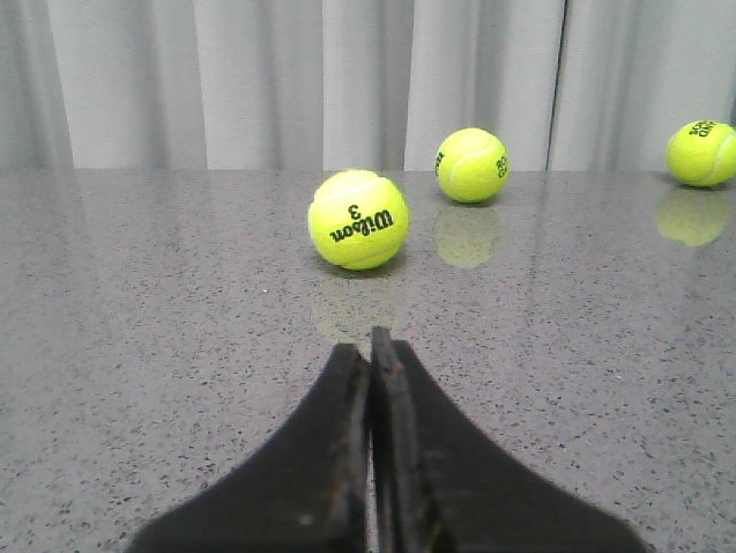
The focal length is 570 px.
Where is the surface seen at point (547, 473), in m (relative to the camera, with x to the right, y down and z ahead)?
(0.071, 0.078, 0.229)

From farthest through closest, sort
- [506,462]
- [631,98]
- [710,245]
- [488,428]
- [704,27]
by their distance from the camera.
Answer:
[631,98], [704,27], [710,245], [488,428], [506,462]

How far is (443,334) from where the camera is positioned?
12.84 inches

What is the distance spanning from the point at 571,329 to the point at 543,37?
40.1 centimetres

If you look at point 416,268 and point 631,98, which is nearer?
point 416,268

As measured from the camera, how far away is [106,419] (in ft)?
0.860

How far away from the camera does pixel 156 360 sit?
305mm

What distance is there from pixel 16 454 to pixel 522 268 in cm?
31.8

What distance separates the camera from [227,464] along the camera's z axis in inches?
9.24

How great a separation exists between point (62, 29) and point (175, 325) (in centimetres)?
46.4

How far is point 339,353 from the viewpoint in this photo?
0.117 meters

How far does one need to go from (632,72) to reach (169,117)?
541 mm

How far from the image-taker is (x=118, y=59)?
0.635 m

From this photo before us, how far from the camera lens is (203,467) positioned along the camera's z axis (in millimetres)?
233

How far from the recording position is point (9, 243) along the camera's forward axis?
1.550 feet

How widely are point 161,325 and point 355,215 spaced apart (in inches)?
5.42

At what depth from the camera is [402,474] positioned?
83mm

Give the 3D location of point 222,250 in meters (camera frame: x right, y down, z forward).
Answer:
(-0.115, -0.021, 0.449)

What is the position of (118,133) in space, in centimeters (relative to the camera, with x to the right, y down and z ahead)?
(-29.7, -17.0, 67.1)

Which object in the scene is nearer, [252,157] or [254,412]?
[254,412]

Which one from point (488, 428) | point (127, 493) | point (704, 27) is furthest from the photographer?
point (704, 27)

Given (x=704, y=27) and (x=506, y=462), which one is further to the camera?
(x=704, y=27)

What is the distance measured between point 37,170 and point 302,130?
33.6cm
